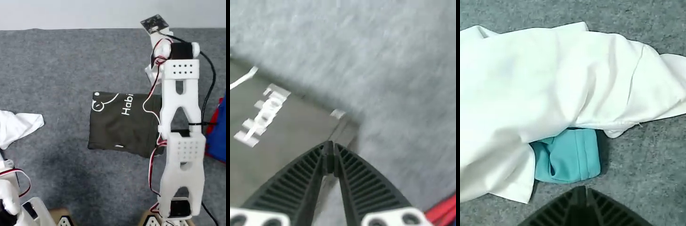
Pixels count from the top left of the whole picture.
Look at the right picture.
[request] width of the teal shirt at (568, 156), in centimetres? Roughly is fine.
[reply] Around 6 centimetres across.
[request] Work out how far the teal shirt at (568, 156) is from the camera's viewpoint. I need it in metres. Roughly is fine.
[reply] It's 0.26 metres away.
